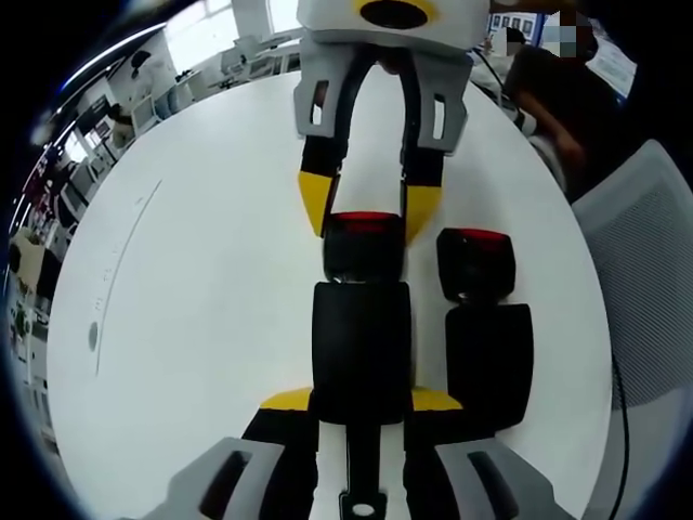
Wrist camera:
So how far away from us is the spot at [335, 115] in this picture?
about 4.2 in

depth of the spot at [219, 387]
about 5.0 in

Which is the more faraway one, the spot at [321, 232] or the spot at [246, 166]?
the spot at [246, 166]

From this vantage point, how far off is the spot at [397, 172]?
about 7.7 in

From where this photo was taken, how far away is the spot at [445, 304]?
about 5.7 in

